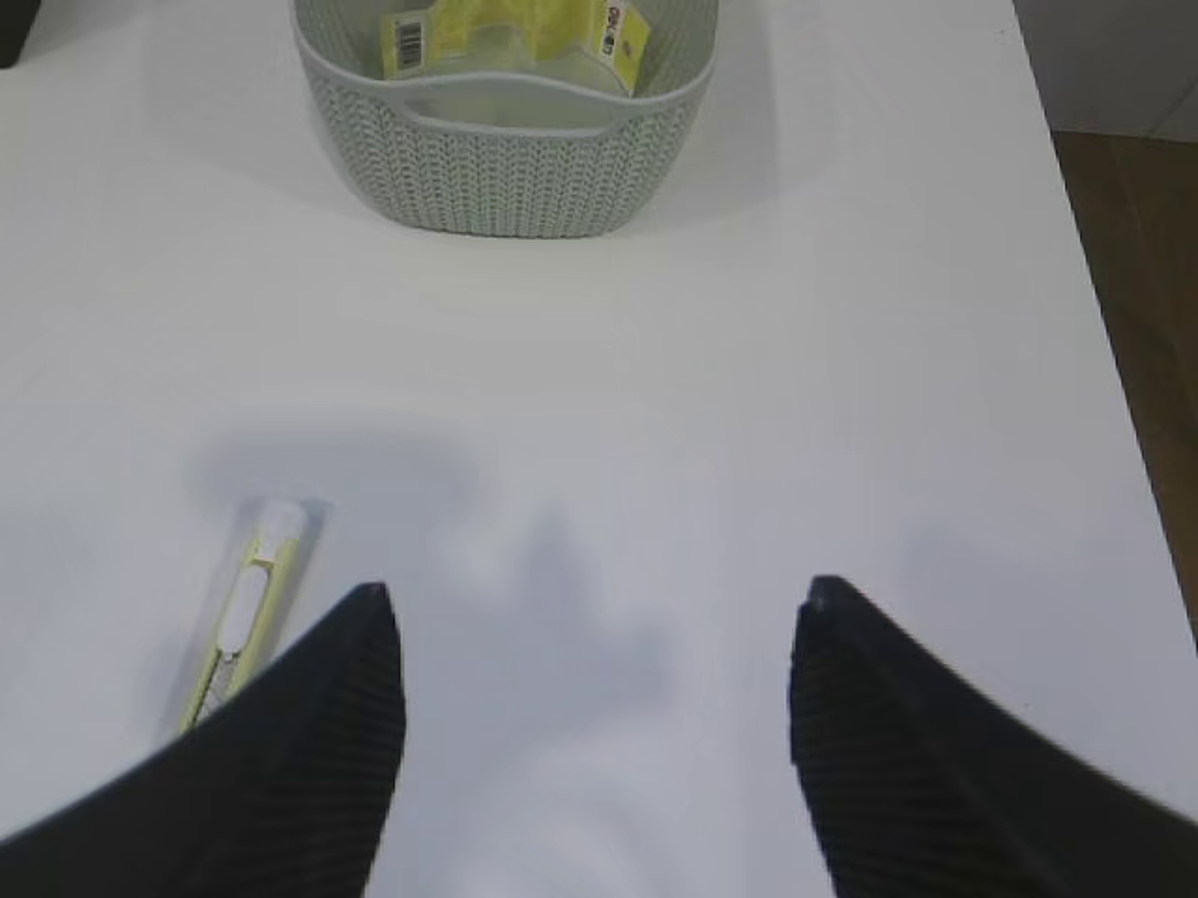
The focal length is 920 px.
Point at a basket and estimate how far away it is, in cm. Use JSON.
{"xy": [564, 159], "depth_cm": 32.8}
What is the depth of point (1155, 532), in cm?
35.7
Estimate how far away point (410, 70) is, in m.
0.413
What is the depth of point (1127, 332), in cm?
123.4
